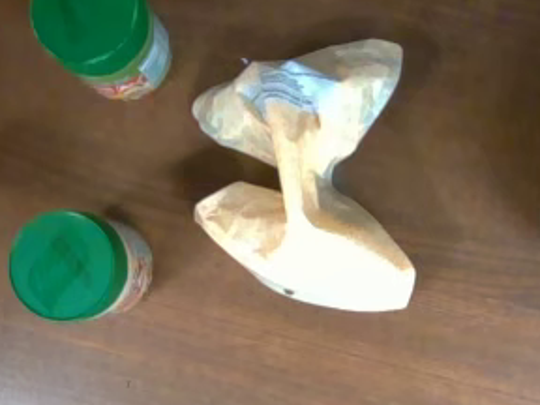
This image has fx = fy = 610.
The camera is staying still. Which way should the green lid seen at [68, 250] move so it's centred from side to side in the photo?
Right
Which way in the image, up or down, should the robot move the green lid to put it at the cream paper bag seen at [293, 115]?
Up
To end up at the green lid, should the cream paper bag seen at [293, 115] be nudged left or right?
Left
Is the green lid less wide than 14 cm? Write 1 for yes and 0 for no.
1
